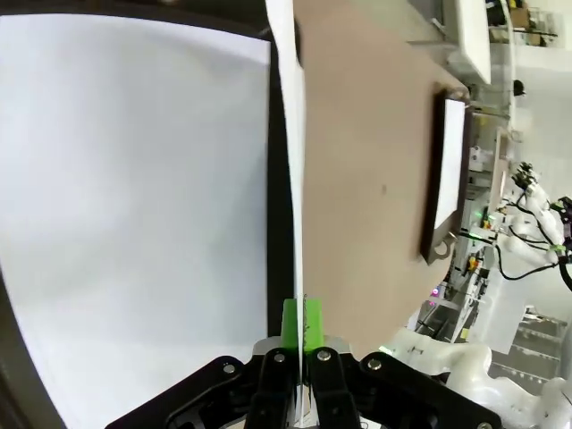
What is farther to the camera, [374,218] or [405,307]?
[405,307]

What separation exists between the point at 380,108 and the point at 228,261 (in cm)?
30.2

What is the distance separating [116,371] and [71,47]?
0.230m

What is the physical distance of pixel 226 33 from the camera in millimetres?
220

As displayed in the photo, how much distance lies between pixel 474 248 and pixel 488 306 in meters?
0.481

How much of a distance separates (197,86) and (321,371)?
0.663 feet

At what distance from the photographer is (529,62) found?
8.447 ft

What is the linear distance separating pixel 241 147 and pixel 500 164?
7.346 ft

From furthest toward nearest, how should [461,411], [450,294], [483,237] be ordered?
1. [450,294]
2. [483,237]
3. [461,411]

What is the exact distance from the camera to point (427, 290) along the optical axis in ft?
2.682

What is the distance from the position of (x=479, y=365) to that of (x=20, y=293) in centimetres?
101.4

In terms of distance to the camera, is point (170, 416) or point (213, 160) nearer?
point (170, 416)

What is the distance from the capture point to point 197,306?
257 millimetres

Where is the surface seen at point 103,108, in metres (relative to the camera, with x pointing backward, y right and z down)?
(-0.170, -0.112, -0.067)

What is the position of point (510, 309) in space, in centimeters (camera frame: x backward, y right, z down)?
(-191.2, 167.4, 68.2)

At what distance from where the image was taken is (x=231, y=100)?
240mm

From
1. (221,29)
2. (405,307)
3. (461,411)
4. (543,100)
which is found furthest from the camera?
(543,100)

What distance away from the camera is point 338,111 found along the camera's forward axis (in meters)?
0.352

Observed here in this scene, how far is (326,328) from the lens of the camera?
43.6 centimetres

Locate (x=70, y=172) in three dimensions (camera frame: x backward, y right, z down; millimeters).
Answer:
(-163, -129, -27)

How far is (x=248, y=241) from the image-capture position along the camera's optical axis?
0.285 m

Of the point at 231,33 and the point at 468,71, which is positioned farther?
the point at 468,71

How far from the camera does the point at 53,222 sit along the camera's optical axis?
0.160 meters
